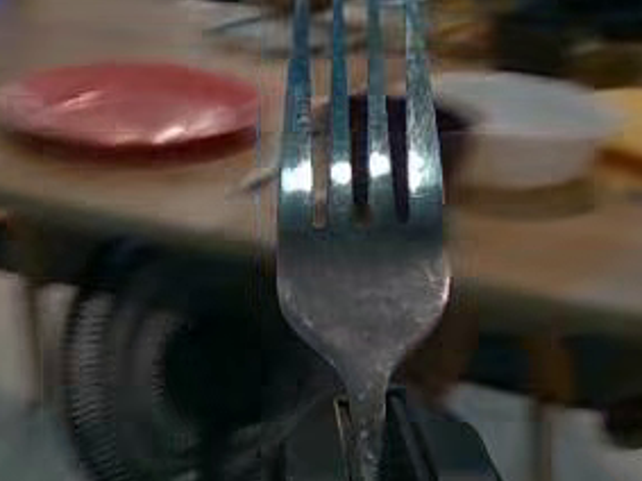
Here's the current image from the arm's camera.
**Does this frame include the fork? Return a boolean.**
True

